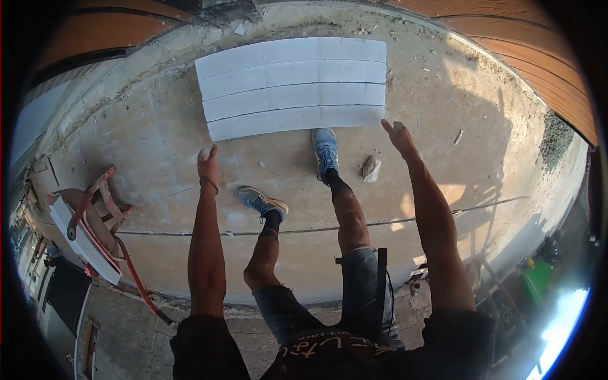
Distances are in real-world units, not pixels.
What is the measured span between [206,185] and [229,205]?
0.643 m

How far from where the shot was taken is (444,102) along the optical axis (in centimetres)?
71.6

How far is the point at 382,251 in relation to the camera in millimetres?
444

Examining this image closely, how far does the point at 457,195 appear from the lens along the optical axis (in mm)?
1071

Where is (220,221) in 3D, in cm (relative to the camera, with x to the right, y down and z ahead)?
(-52.0, 15.8, 108.6)

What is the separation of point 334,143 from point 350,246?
47.5 cm

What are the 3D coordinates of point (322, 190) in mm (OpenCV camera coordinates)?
(83, -27, 1005)

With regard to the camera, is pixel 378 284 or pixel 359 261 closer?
pixel 378 284

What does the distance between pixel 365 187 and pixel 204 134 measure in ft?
2.823

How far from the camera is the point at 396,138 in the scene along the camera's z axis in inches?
18.32

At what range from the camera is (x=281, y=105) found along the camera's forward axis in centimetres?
55.0

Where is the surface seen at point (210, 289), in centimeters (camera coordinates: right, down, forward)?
(-16.7, 16.3, 27.9)

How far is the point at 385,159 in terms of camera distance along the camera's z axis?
3.052 feet

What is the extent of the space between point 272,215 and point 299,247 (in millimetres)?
497

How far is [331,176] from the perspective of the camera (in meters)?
0.789

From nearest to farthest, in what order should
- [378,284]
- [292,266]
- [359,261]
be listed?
[378,284] → [359,261] → [292,266]

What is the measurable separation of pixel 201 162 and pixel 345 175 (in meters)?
0.700

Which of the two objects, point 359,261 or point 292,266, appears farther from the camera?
point 292,266

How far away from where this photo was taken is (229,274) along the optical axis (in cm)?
190.1

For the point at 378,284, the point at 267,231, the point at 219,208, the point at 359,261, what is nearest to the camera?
the point at 378,284

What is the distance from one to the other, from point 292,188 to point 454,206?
1175mm

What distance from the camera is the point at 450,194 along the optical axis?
41.98 inches
